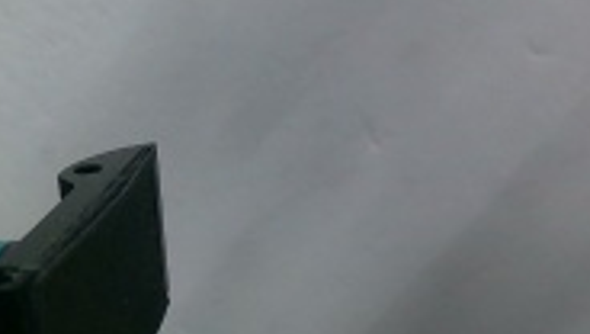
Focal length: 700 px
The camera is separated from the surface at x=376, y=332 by 14.7 cm.
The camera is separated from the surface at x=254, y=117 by 14.8 cm.
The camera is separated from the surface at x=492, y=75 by 13.5 cm.
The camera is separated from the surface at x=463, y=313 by 14.2 cm.
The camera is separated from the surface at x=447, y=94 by 13.8 cm.
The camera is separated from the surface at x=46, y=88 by 15.9 cm.
